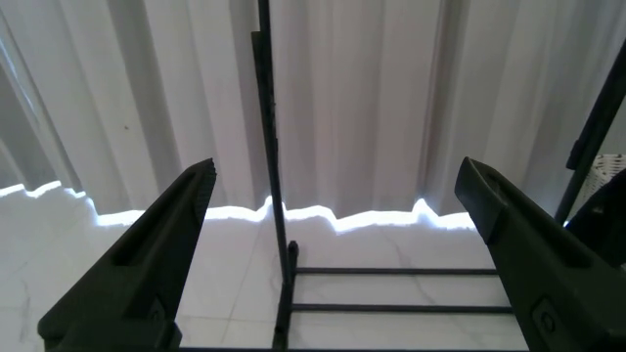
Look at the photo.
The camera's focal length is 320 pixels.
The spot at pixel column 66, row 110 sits 1123 millimeters from the camera.
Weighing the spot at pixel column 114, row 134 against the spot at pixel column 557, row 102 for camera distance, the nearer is the spot at pixel column 557, row 102.
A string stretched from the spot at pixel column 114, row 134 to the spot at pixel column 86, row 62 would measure 252 millimeters.
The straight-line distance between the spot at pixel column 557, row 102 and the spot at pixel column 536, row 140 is 129 millimeters.
